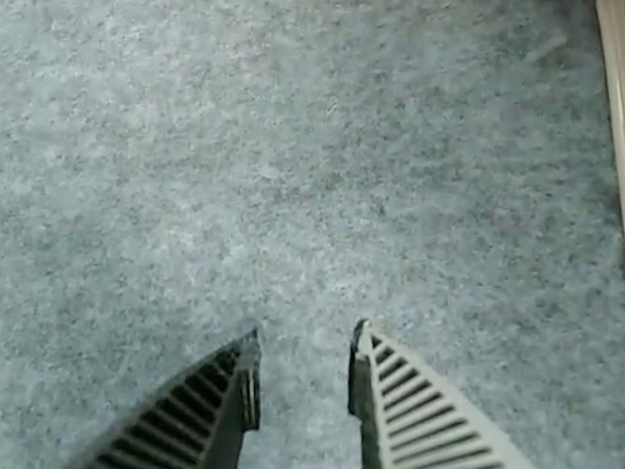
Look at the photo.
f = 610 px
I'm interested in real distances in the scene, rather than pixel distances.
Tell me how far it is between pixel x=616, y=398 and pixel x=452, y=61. 12.7 cm
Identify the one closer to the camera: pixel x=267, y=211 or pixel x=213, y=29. Pixel x=267, y=211
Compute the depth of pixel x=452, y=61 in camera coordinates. 22.7 cm
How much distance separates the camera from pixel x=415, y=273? 18.8 cm
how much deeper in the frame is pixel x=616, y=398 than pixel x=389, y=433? 7.3 cm
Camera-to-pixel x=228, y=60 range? 24.7 cm
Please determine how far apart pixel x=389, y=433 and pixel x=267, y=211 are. 12.7 cm
